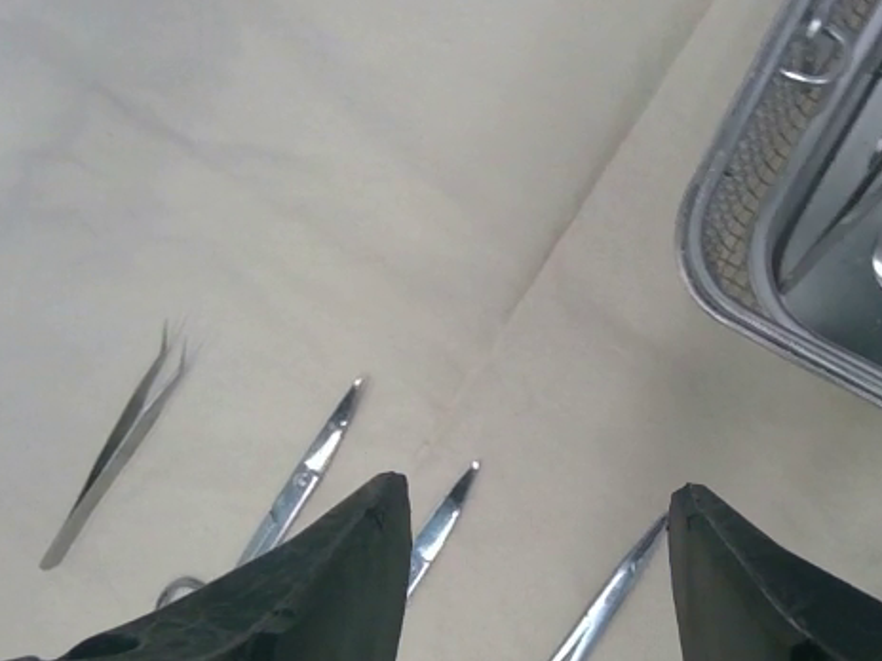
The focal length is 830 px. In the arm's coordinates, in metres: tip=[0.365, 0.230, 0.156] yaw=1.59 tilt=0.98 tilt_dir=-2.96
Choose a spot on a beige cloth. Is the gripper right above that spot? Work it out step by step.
Beige cloth: at (268, 135)
Spot straight below the gripper: (639, 488)
Error right in the image ≈ -0.143 m
Error up in the image ≈ 0.138 m
Image right, in the arm's axes = (cos(yaw), sin(yaw)) = (cos(1.59), sin(1.59)) = (-0.019, 1.000)
Image up, in the arm's axes = (-sin(yaw), cos(yaw)) = (-1.000, -0.019)
Move = error right × image right + error up × image up = -0.143 × (-0.019, 1.000) + 0.138 × (-1.000, -0.019) = (-0.135, -0.146) m
New position = tip + move = (0.365, 0.230) + (-0.135, -0.146) = (0.230, 0.084) m
Distance to move = √((-0.135)² + (-0.146)²) = 0.199 m
Lined up (within 0.02 m)? 0.199 ≥ 0.02, so no
